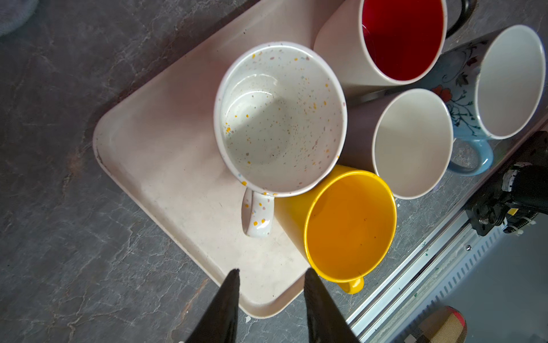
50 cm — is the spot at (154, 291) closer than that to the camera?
yes
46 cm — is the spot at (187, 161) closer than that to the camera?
yes
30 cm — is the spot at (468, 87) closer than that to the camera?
yes
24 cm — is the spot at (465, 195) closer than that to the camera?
no
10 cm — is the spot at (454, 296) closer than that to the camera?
no
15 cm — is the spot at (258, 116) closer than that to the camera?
no
